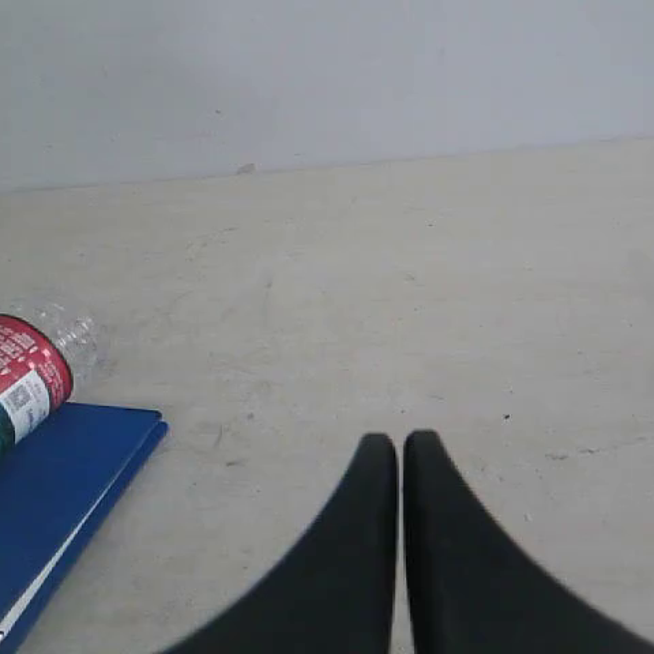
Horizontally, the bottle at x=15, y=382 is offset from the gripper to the left.
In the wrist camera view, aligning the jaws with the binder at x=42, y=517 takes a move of 174 millimeters left and 142 millimeters down.
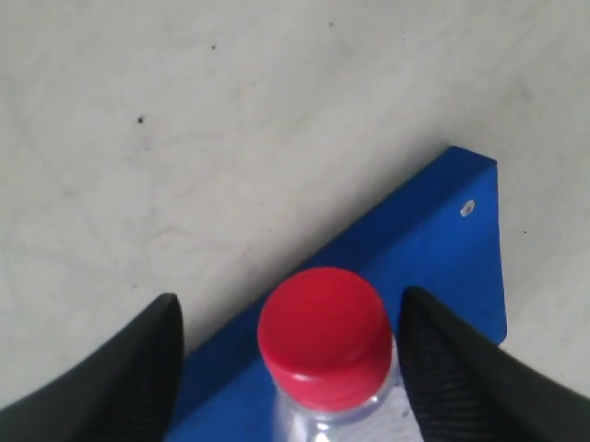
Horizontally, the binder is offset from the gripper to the right.
